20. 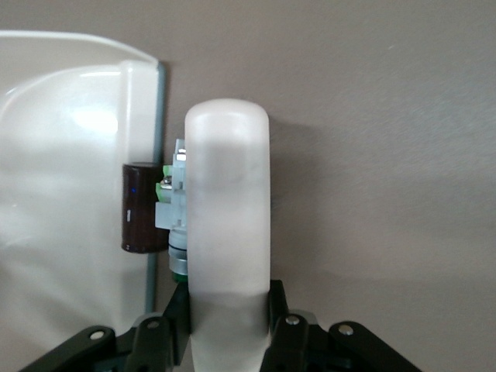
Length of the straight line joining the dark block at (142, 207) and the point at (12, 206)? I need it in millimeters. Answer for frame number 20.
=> 126 mm
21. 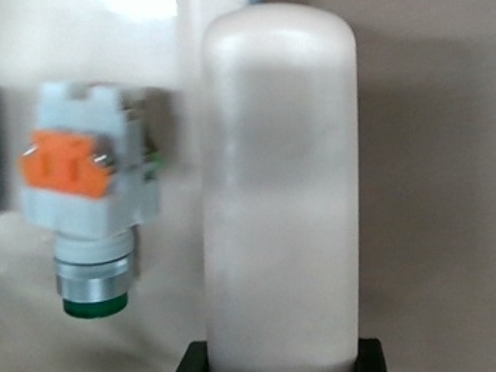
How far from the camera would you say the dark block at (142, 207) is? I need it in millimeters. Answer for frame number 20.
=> 167 mm
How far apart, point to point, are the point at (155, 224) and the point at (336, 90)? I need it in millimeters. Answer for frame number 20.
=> 127 mm
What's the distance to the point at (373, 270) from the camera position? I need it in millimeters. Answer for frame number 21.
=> 202 mm
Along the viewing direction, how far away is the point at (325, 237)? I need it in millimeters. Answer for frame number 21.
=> 133 mm
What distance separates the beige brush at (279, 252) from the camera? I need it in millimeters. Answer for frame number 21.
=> 134 mm
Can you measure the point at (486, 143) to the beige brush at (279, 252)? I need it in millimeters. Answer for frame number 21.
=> 90 mm
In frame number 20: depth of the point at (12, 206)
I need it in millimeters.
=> 219 mm
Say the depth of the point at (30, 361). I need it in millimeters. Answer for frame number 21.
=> 235 mm
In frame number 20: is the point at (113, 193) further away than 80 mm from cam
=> Yes
